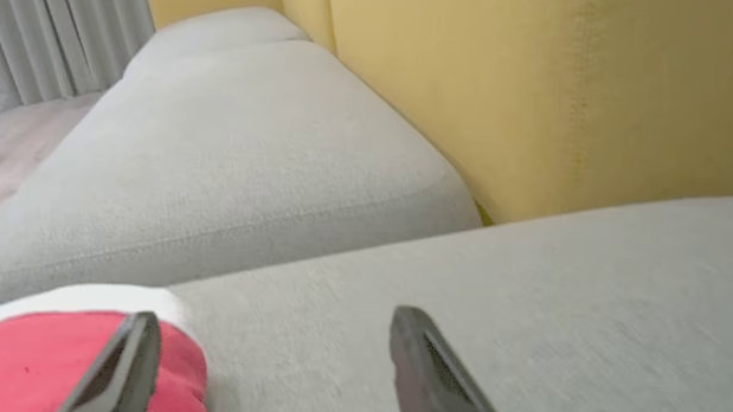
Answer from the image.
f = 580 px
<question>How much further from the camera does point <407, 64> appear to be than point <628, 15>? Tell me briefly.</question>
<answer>404 millimeters, approximately.</answer>
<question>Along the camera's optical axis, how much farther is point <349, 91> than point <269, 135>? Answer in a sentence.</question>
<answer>It's 199 millimeters deeper.</answer>
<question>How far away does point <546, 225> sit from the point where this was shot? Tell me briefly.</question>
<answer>Estimated at 427 millimeters.</answer>
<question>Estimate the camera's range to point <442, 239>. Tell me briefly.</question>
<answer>About 424 millimeters.</answer>
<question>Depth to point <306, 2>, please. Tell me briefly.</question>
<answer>1767 millimeters from the camera.</answer>
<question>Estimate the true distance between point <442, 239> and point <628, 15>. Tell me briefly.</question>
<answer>About 236 millimeters apart.</answer>
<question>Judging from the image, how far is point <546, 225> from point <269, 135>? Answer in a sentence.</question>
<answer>The distance is about 390 millimeters.</answer>
